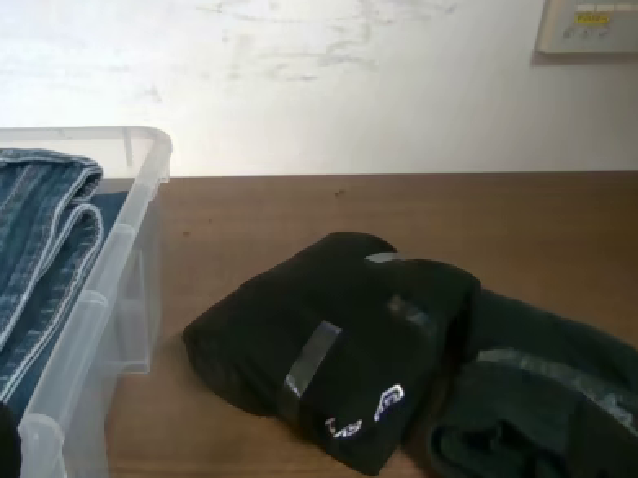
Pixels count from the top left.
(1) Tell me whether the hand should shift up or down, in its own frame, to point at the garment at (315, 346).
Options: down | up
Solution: down
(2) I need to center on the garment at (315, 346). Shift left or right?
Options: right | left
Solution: right
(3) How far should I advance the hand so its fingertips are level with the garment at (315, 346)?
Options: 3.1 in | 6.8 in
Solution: 6.8 in
